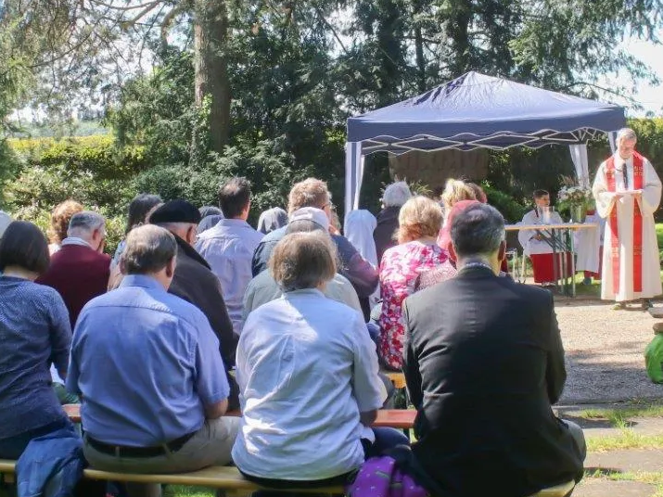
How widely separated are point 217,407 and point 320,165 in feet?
55.3

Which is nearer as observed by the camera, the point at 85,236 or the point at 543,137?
the point at 85,236

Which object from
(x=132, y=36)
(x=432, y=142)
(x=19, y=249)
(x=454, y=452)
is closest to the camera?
(x=454, y=452)

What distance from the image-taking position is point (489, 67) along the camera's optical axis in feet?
67.1

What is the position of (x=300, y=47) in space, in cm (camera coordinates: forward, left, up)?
(2057, 59, 384)

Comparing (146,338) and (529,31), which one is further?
(529,31)

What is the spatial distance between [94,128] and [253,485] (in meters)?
18.4

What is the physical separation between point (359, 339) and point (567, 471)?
2.77 ft

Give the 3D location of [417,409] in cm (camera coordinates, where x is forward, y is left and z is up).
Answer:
(387, -31, -58)

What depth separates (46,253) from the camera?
4523 mm

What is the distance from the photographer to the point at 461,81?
14.5 metres

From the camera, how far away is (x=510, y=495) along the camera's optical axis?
3589 mm

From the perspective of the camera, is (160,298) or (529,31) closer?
(160,298)

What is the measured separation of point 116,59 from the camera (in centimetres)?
1942

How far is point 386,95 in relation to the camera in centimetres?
2039

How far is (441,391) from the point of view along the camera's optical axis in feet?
11.9

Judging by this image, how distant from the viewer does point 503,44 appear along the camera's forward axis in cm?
2069

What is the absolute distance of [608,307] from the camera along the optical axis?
1280cm

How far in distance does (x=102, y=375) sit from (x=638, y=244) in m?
8.81

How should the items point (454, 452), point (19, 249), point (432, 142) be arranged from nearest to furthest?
point (454, 452) → point (19, 249) → point (432, 142)

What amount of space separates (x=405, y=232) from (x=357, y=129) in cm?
732

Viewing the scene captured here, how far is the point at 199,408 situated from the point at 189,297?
37.8 inches

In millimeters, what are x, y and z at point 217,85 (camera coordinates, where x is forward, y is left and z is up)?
(19978, 2129, 3034)
